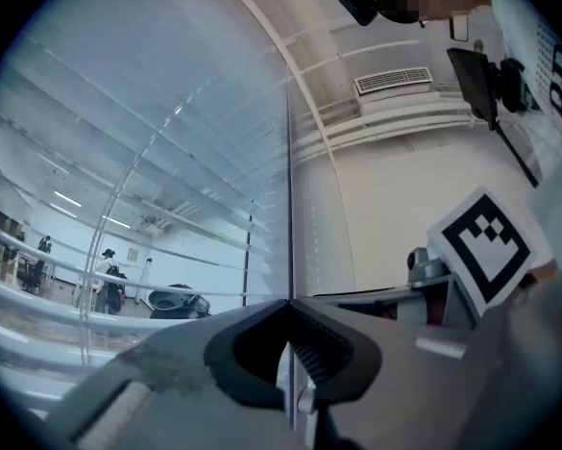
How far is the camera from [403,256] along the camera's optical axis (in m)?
1.067

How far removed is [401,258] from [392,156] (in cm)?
126.1

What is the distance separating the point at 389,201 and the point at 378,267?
70.2 cm

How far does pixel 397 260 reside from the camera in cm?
108.2

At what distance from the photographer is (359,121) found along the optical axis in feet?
3.954

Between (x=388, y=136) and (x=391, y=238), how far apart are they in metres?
1.182

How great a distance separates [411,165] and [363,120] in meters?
0.793

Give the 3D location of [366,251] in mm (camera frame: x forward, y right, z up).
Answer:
(1230, 801, -251)

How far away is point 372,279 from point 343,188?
102.4 cm

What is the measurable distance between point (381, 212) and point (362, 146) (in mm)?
1047

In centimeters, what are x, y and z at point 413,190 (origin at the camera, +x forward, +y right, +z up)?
(119.5, 141.6, 36.2)

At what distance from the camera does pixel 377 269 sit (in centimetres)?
113.3

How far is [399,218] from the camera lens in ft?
3.904

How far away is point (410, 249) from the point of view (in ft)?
3.447

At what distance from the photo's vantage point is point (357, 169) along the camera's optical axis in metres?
1.595

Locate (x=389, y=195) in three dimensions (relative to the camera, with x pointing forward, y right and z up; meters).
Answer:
(1.309, 1.157, 0.311)

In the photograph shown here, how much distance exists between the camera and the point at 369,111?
116.5cm

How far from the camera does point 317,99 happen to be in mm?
1498
